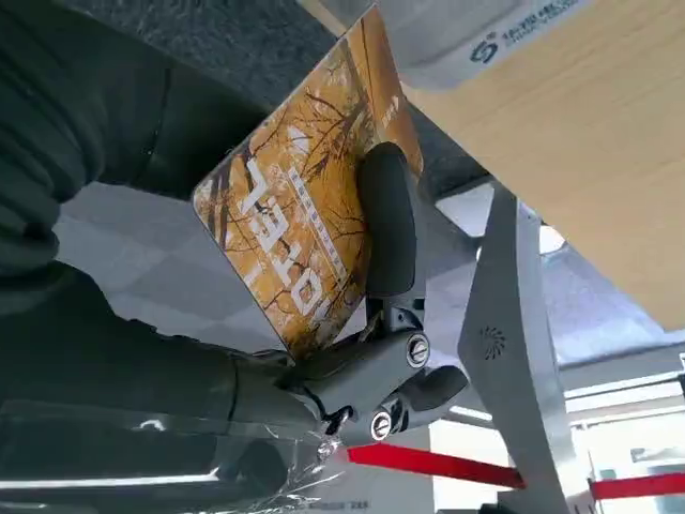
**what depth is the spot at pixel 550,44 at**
6.9in.

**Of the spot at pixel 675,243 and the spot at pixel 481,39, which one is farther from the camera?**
The spot at pixel 675,243.

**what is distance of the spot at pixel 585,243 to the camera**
12.2in.

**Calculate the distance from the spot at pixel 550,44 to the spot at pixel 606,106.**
1.9in.

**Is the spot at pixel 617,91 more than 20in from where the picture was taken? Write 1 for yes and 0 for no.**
0

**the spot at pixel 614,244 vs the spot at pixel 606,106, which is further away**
The spot at pixel 614,244.

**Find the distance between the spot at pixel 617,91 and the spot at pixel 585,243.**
5.6in.

